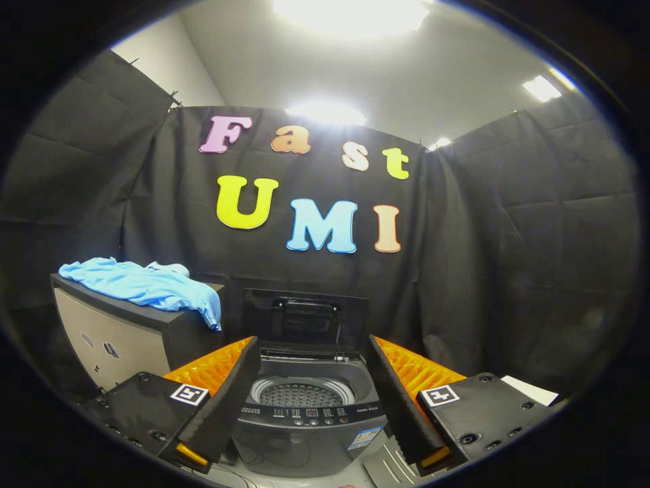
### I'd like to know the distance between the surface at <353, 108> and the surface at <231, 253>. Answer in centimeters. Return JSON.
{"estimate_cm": 264.5}

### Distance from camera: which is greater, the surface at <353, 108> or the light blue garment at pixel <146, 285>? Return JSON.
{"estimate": "surface at <353, 108>"}

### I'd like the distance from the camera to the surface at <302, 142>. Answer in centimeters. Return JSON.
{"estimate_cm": 119.0}

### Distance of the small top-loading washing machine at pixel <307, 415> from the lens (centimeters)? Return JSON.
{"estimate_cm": 33.1}

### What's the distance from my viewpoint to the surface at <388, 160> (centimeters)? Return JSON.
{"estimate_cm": 129.5}

